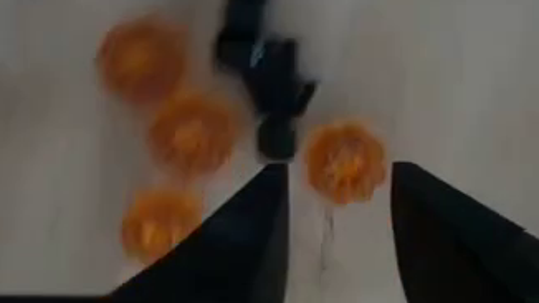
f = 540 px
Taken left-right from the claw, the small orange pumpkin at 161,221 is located 2 in to the left.
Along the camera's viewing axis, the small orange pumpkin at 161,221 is 6 in out.
